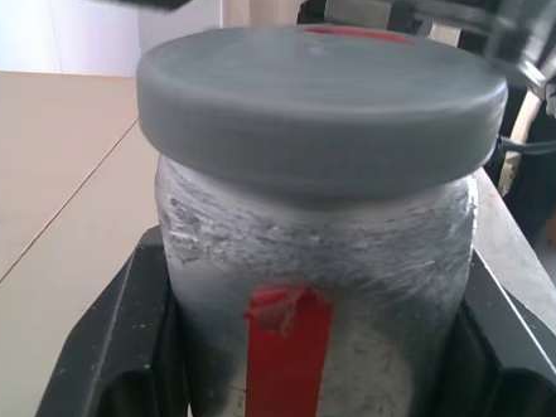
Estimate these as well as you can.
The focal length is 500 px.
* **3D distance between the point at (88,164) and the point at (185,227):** 18.0in.
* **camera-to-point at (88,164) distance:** 18.9in.
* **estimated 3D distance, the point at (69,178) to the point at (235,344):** 17.2in.
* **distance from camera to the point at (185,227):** 2.4in.
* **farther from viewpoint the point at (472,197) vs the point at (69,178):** The point at (69,178).
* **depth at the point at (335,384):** 2.5in.
